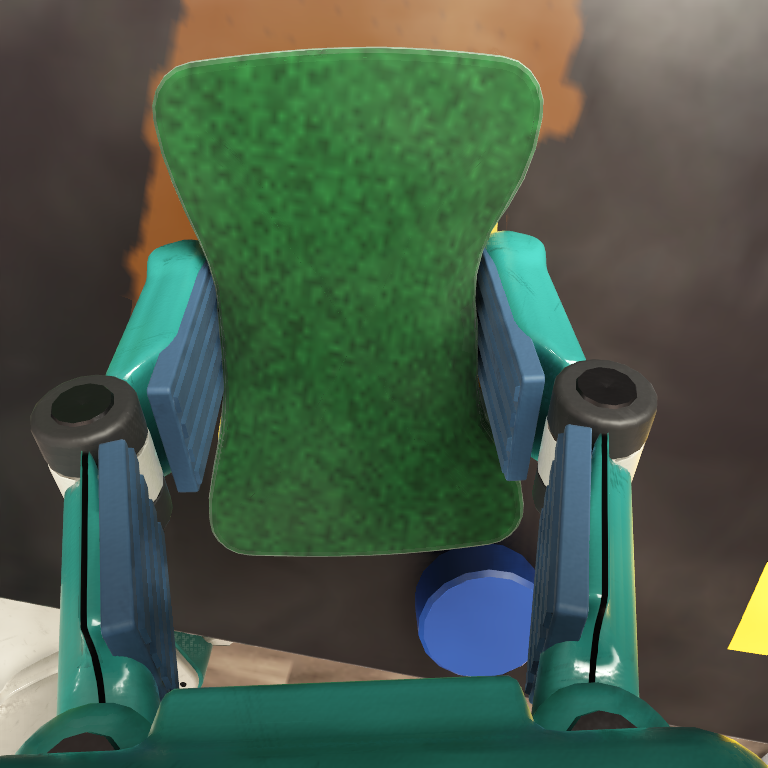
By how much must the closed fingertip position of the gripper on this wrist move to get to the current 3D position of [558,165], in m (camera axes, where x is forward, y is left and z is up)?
(0.015, -0.044, 0.036)

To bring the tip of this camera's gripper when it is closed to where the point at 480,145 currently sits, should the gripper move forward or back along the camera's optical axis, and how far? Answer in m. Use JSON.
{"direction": "back", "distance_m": 0.018}

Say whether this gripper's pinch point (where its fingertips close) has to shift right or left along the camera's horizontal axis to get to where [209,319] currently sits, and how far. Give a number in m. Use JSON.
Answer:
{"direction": "left", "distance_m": 0.026}

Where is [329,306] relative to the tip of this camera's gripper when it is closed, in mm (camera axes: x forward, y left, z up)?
(-9, 3, 3)

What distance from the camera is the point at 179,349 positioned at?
11.2 cm

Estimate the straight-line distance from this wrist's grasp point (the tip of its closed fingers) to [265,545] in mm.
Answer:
49

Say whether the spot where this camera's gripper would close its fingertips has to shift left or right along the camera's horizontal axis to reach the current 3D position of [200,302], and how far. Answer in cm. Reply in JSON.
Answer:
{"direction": "left", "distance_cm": 2.6}

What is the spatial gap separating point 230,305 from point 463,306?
43 mm

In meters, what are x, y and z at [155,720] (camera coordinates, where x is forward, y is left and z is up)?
(0.060, 0.020, -0.029)

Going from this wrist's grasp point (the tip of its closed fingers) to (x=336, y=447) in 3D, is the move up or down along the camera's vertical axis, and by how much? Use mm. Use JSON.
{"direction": "down", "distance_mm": 24}

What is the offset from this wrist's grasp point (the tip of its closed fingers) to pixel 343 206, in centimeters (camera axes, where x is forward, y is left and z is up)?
(-1.5, 0.0, 1.9)

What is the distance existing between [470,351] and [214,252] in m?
0.051

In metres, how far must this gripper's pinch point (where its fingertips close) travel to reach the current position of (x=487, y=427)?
0.034

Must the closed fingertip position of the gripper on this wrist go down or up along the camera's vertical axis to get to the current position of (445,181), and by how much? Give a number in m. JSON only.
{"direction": "up", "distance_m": 0.023}

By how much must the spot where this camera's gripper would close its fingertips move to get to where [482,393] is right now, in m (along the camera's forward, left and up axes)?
(0.010, -0.027, -0.013)

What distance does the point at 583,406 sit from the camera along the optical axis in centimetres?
9.9

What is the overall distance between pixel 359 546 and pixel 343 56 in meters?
0.092

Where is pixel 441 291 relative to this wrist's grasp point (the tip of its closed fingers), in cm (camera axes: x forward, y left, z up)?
(-0.8, -1.7, 0.6)

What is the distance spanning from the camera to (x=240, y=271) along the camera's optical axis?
0.125m

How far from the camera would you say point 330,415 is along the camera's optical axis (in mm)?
135
